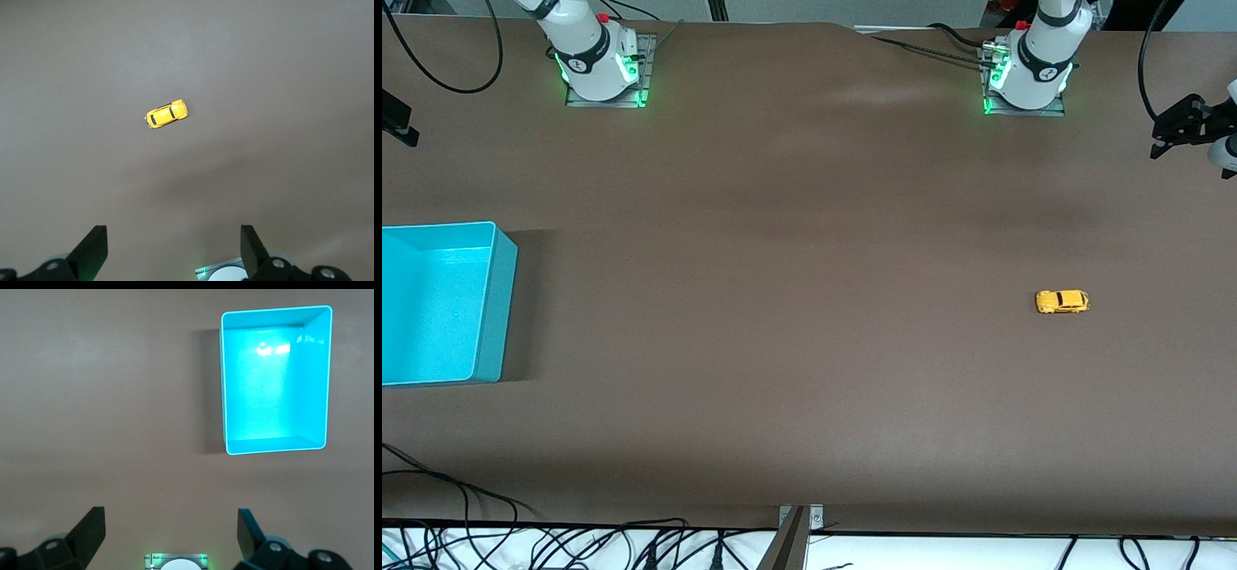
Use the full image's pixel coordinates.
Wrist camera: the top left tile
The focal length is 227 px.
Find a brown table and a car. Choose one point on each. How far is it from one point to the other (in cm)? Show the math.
Brown table: at (280, 87), depth ≈ 57.4 cm
Car: at (166, 113), depth ≈ 55.5 cm
Offset in the image plane ≈ 29.6 cm
Depth offset = 57.4 − 55.5 = 1.9 cm
Total distance = √(offset in the image plane² + depth offset²) = √(29.6² + 1.9²) = 29.7 cm
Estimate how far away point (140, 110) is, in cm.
58.4
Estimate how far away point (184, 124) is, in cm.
59.2
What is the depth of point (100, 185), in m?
0.625
